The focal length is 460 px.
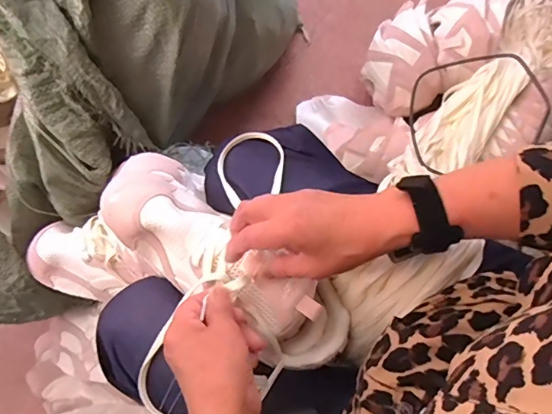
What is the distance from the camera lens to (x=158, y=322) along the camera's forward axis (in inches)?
16.97

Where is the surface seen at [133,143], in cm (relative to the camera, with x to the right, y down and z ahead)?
(-16.7, -7.5, 55.8)

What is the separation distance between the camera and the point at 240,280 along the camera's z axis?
388 mm

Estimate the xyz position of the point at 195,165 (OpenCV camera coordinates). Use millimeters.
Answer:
(-105, -54, 616)

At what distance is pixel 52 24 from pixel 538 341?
1.616ft

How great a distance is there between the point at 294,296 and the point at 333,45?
72.5cm

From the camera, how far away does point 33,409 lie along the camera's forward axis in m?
0.833

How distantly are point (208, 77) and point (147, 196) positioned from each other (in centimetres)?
32.8

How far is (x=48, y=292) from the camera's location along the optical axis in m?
0.619

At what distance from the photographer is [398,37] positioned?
830mm

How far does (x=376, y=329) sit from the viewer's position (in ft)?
1.413

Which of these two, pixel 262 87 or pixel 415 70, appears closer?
pixel 415 70

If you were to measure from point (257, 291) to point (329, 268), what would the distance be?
0.089 m

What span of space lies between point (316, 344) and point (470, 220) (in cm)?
21.3

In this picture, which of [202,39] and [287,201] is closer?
[287,201]

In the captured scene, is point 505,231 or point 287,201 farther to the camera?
point 287,201

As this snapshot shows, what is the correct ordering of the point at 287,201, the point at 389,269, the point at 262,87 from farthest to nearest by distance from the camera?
the point at 262,87, the point at 389,269, the point at 287,201

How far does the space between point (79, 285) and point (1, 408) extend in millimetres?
418

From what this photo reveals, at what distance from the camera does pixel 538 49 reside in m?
0.874

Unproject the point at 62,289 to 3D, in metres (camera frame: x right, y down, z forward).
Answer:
(-0.269, 0.104, 0.601)

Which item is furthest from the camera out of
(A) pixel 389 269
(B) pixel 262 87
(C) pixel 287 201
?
(B) pixel 262 87

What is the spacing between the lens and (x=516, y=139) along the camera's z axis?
0.801m

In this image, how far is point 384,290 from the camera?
1.370ft
